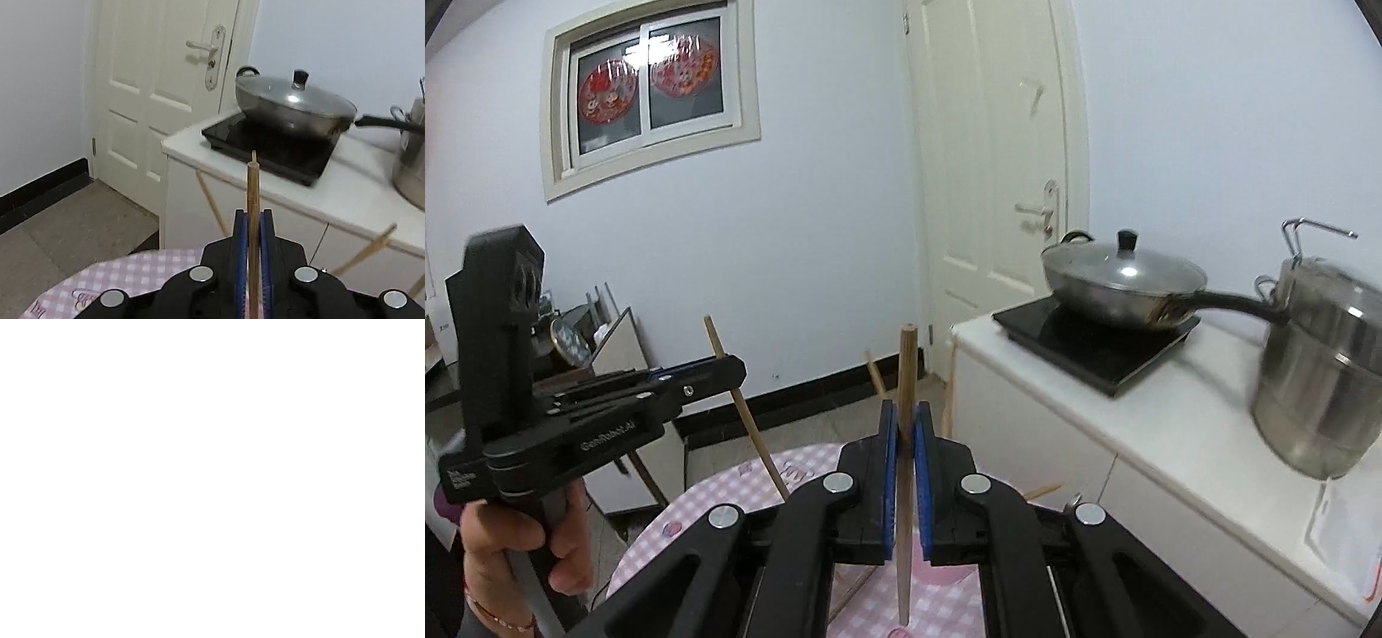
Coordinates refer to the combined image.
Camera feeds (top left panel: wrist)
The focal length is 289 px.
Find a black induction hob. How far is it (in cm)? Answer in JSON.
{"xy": [275, 148], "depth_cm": 63.8}
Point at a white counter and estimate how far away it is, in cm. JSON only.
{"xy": [349, 204], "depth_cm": 56.1}
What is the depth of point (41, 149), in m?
1.291
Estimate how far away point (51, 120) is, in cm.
130.7
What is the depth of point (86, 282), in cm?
33.5
